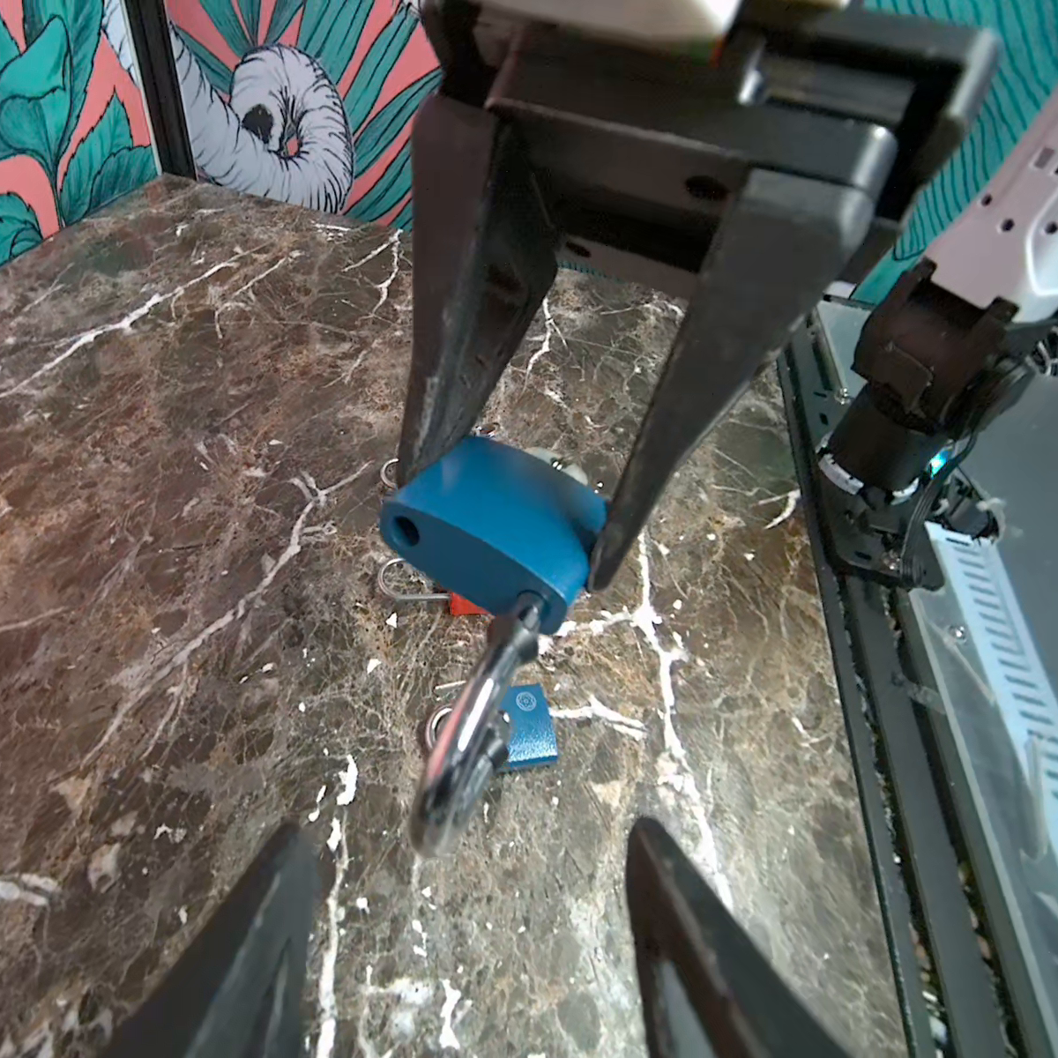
breadth of the blue padlock near <496, 523>: 42mm
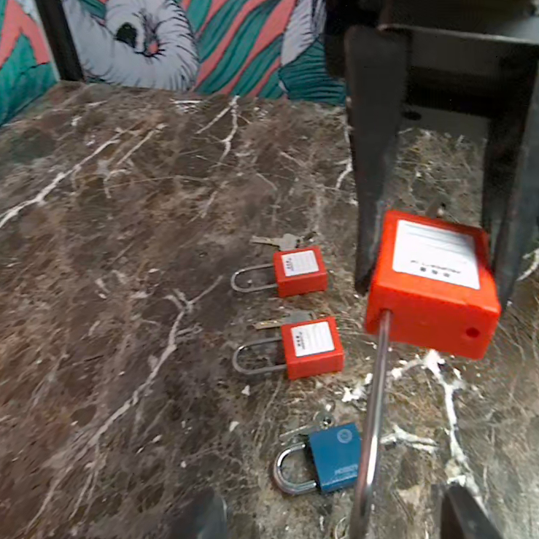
breadth of the orange padlock near <433, 281>: 38mm
